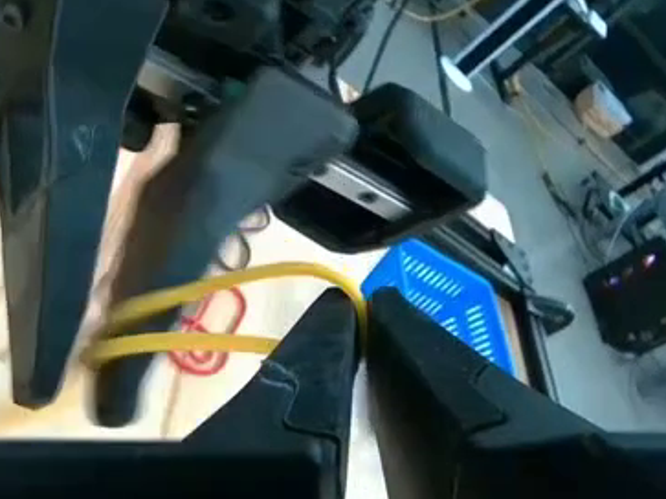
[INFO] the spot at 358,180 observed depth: 17 centimetres
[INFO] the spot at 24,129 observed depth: 13 centimetres
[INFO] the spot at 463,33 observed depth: 414 centimetres
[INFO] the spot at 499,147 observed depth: 362 centimetres
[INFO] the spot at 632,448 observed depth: 4 centimetres
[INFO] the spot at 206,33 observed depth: 14 centimetres
